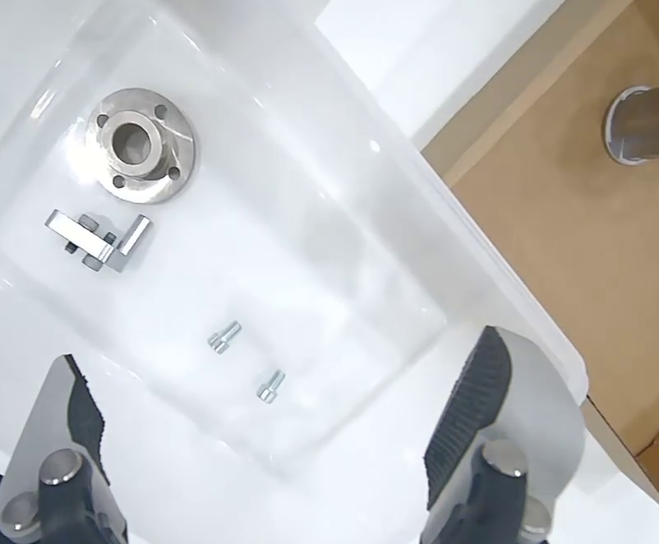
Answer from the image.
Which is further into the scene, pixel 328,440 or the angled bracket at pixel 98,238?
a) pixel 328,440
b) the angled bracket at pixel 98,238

a)

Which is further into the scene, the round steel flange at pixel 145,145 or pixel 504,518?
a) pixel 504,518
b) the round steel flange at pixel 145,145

b)

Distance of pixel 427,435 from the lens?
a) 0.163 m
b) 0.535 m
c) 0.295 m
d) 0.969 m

c)

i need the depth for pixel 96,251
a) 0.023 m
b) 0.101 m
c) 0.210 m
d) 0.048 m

c)

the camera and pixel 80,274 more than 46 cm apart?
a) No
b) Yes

a)

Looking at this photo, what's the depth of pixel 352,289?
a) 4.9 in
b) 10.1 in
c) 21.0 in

b)

